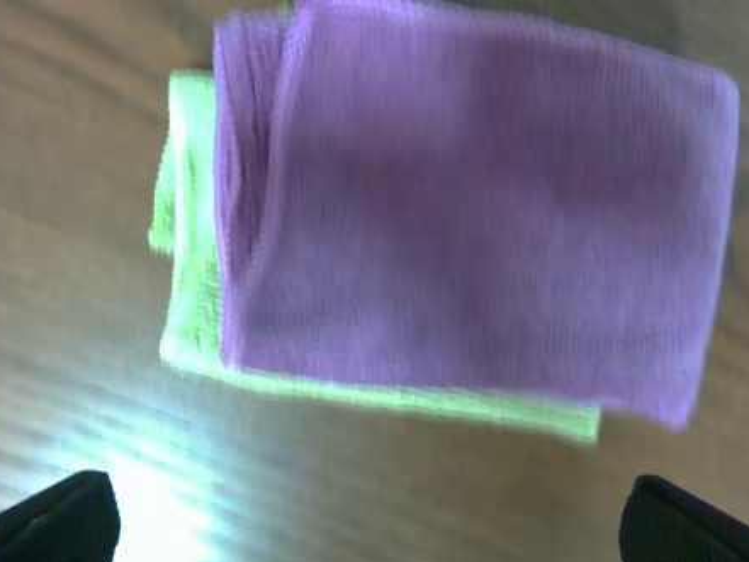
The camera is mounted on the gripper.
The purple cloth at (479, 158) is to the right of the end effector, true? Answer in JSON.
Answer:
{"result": true}
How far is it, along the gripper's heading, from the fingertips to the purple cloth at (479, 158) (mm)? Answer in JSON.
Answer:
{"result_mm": 86}
